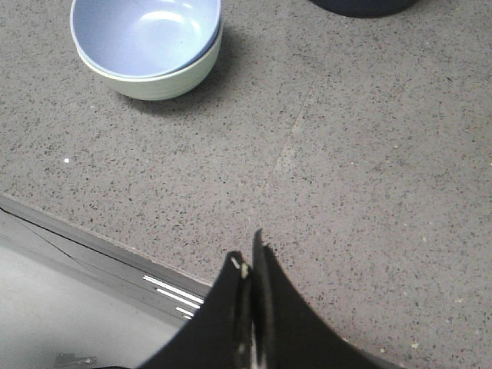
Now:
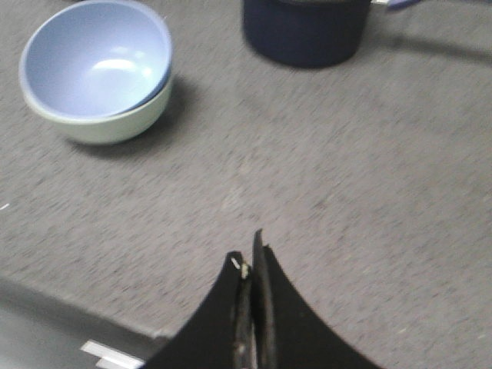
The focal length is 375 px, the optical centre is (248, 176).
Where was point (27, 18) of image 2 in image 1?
out of view
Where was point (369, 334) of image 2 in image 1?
[426, 301]
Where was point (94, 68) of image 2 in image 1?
[142, 18]
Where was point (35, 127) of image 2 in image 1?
[87, 80]
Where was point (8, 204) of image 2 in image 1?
[70, 157]
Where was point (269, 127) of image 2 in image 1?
[324, 83]
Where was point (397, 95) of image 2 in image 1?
[466, 48]
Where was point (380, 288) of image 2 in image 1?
[439, 256]
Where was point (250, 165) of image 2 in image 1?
[304, 124]
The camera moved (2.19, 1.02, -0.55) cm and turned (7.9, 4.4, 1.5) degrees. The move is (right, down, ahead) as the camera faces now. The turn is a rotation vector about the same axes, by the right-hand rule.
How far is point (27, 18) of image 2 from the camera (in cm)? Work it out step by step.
In image 1: out of view, so can't triangulate
Depth ≈ 51.8 cm
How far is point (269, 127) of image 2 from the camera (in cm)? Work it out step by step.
In image 1: (324, 83)
Lens distortion: small
Without the rotation = (324, 83) rotated by (-7.9, -4.4, -1.5) degrees = (291, 136)
Disparity in x = 291 - 269 = 22 px
Pixels from centre = 291 - 248 = 43 px
Depth = (focal length · move right - pixels from centre · move ahead) / disparity = (375 · 2.19 - 43 · (-0.55)) / 22 = (821.25 - (-23.65)) / 22 = 844.9 / 22 = 38.4 cm
